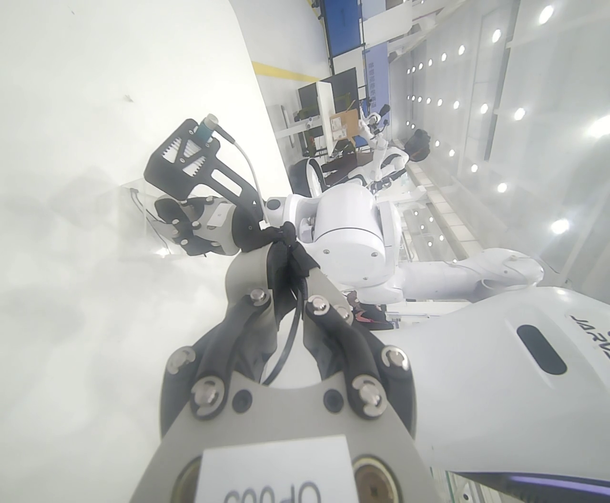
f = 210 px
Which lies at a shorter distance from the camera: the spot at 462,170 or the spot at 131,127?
The spot at 131,127.

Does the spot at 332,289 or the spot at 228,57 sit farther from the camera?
The spot at 228,57.

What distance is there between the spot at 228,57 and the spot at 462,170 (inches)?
Around 261.2 inches.

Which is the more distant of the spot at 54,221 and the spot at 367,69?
The spot at 367,69.

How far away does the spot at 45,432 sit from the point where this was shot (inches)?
Around 7.2 inches.

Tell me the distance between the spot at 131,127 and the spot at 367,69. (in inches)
Around 270.0 inches.

